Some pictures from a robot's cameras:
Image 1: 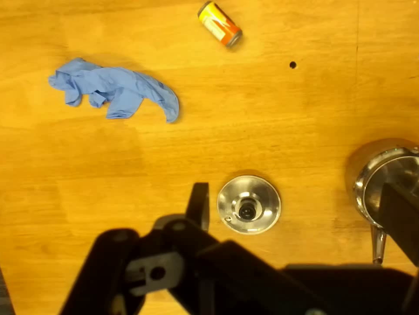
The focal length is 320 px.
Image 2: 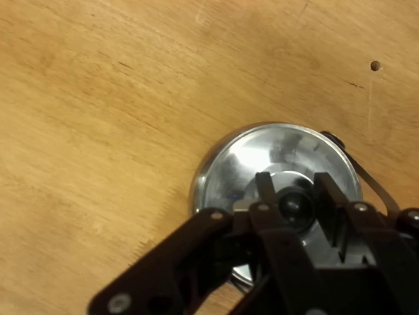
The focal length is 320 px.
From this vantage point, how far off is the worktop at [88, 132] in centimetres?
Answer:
approximately 26.5 cm
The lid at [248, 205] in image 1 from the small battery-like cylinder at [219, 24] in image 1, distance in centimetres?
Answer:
approximately 24.1 cm
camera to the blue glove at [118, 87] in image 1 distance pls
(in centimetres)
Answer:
approximately 45.2 cm
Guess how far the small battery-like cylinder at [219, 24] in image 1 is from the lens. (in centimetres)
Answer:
approximately 38.6 cm
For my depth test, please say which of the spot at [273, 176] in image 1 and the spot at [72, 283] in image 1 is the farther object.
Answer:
the spot at [72, 283] in image 1
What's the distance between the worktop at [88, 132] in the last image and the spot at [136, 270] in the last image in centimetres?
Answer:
approximately 19.5 cm
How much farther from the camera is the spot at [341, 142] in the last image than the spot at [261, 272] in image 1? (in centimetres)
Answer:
18.2 cm
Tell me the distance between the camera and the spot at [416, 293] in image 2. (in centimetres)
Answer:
approximately 7.0 cm
